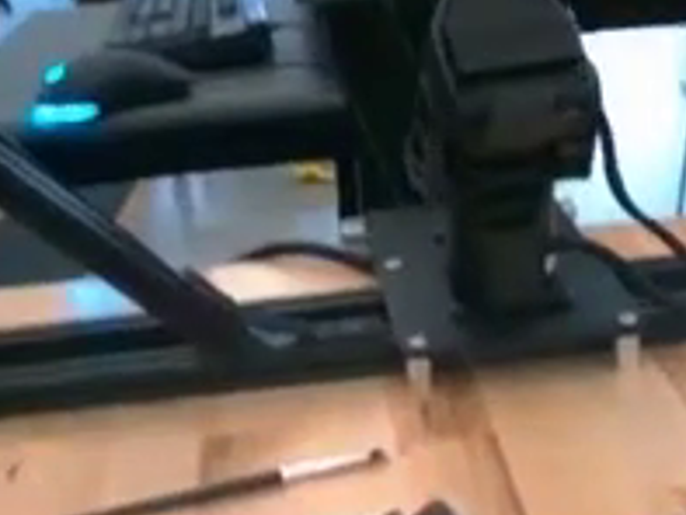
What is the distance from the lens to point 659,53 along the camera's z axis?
127.5 centimetres

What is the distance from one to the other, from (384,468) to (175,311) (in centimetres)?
14.6

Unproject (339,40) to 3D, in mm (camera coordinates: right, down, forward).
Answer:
(-3, -160, 879)

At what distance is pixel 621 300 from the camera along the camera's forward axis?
585 millimetres

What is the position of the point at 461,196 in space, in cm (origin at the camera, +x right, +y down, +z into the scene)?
(5.8, -2.8, 56.7)

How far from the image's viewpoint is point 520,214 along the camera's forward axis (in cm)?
57.2

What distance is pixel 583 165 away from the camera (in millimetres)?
561

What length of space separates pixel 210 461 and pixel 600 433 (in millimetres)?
181

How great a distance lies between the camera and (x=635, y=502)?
0.458m

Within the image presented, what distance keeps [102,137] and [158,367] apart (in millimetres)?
337

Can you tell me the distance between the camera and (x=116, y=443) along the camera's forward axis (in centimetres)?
54.2

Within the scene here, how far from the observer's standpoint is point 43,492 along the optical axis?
0.507 m

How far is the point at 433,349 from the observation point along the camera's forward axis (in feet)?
1.835

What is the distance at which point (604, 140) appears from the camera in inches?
22.39

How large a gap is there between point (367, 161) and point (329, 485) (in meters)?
0.417

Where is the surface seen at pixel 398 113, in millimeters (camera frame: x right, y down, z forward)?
(42, -106, 878)
